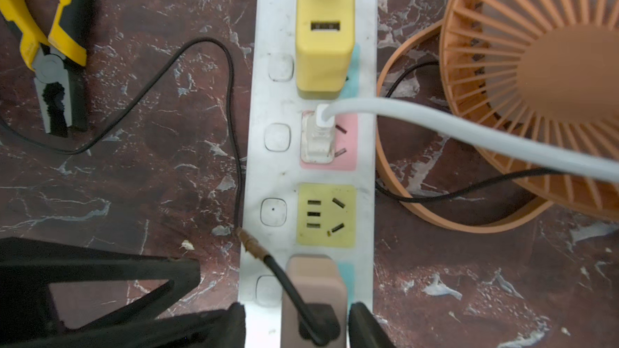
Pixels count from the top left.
Operator: how far left-right is the white power strip seen at (255,178) relative to the hand
Robot: Left: 1.0 inches.
Operator: From the fingertips, how far forward (along the gripper axis) is the white power strip seen at (255,178)?
Robot: Around 2.6 inches.
Operator: To grab the white plug seen at (319,138), do I steer left or right?
Robot: Right.
Operator: Could you work out how far sideways the hand needs to shift to line up with the brown USB adapter seen at (312,289)?
Robot: Right: 0.2 inches.
Operator: Check which is nearer my gripper tips — the yellow adapter seen at (323,47) or the orange fan seen at (545,83).
Robot: The yellow adapter.
Operator: Camera frame question: should the TCP go up or down to point at the white power strip seen at (255,178)?
Robot: Up.
